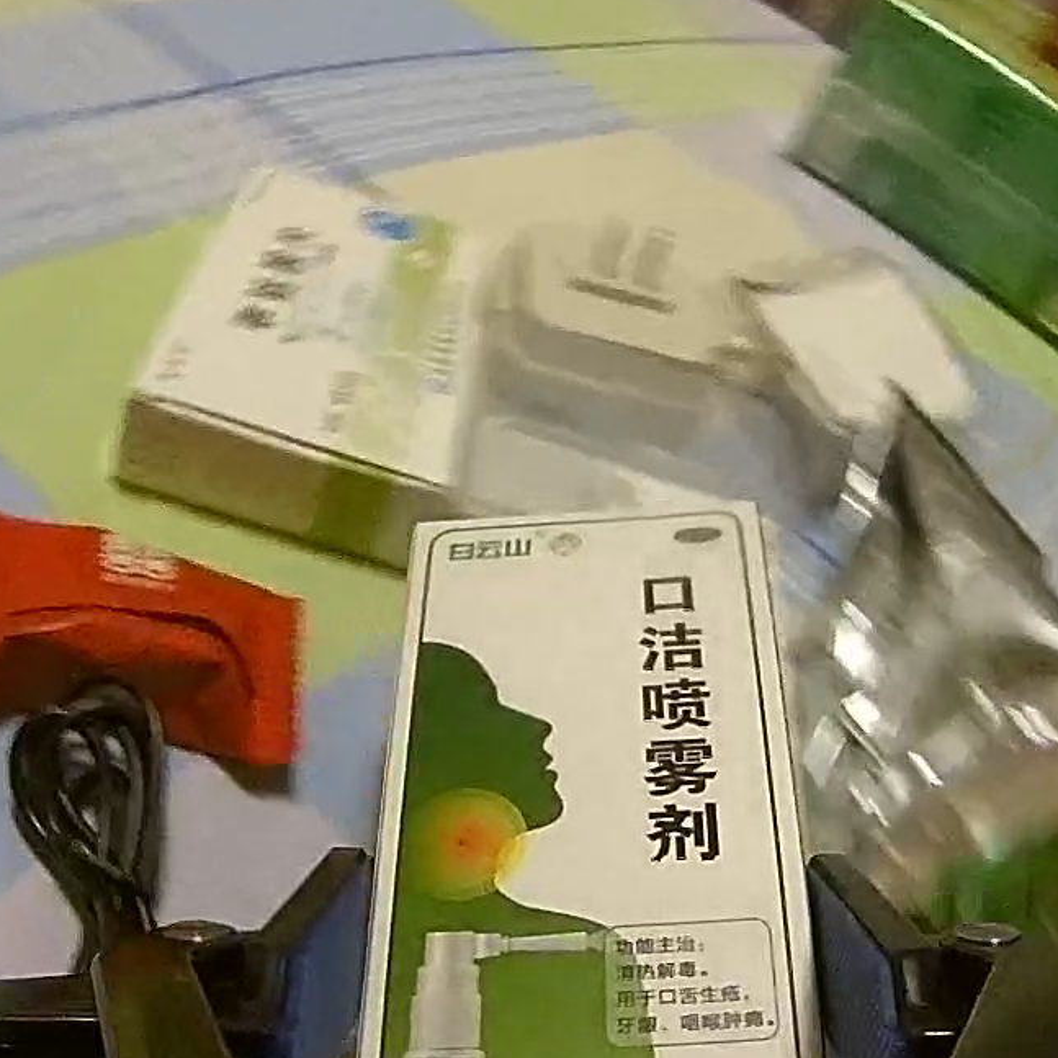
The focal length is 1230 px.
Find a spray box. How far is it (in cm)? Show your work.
Position in the image: (592, 864)
Opposite edges: (377, 863), (802, 858)
Size in pixels = sqrt((802 - 377)^2 + (863 - 858)^2) = 425 px
Physical size ≈ 4.9 cm
Distance = focal length * physical size / size in pixels = 1230 * 4.9 / 425 = 14.2 cm
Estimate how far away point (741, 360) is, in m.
0.32
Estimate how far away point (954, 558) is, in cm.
25.7
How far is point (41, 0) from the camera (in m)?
0.36
